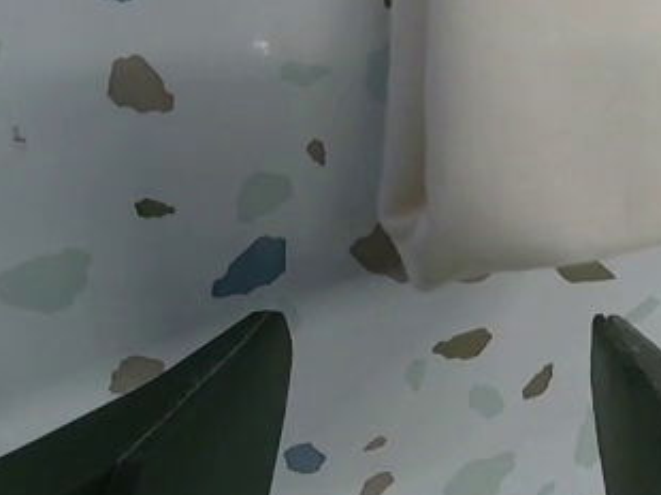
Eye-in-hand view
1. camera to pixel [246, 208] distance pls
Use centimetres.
15.4 centimetres.
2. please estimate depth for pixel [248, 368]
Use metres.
0.127 metres.
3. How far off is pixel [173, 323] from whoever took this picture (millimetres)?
161 millimetres.
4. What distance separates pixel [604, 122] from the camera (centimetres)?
13.4 centimetres.
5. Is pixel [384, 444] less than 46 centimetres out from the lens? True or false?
True.
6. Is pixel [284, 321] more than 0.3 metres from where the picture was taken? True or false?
False.
